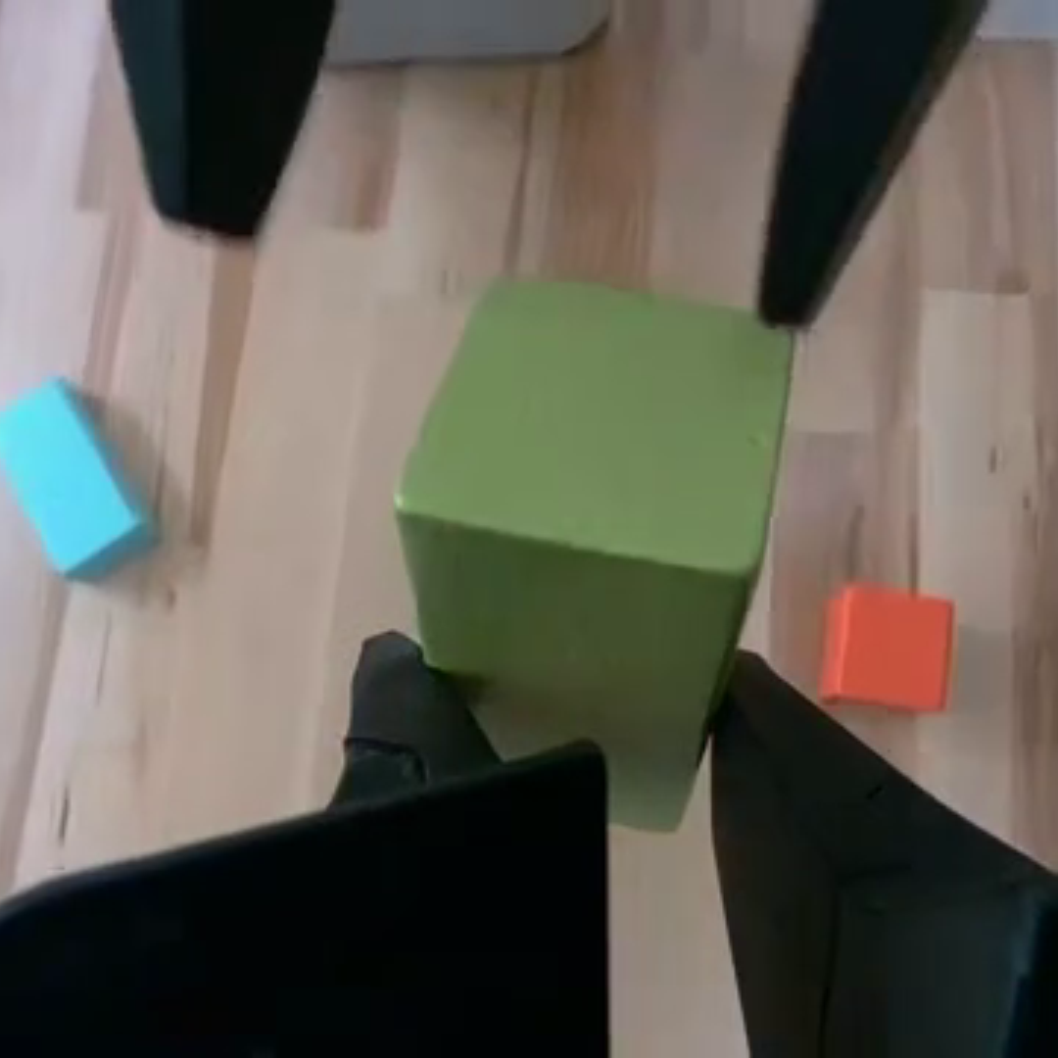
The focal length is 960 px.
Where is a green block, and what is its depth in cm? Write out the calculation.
Pixel: (589, 474)
Edges: (405, 482), (750, 588)
Apparent span = √((750 − 405)² + (588 − 482)²) = 361 px
Real span ≈ 2.9 cm
Depth = focal length × real span ÷ apparent span = 960 × 2.9 ÷ 361 = 7.7 cm
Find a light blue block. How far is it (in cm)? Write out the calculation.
Pixel: (80, 501)
Edges: (24, 508), (113, 456)
Apparent span = √((113 − 24)² + (508 − 456)²) = 103 px
Real span ≈ 3.1 cm
Depth = focal length × real span ÷ apparent span = 960 × 3.1 ÷ 103 = 28.9 cm
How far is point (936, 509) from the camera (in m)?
0.284
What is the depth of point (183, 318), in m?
0.317
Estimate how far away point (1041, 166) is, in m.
0.305
